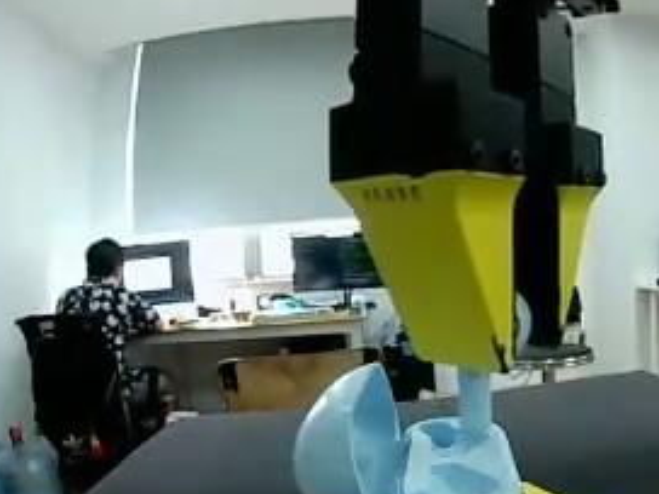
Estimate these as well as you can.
Is the point at (282, 54) further away from the camera than the light blue earbud at pixel (478, 400)? Answer: Yes
Range to the point at (616, 340)? Answer: 253 cm.
What is the depth value of the point at (619, 267)? Answer: It's 256 cm away.
am i right that the point at (279, 83) is further from camera than the point at (643, 424) Answer: Yes
Depth to the point at (255, 107), please. Answer: Somewhere near 298 cm.
Estimate the camera's range to the point at (422, 388). Answer: Its depth is about 244 cm.
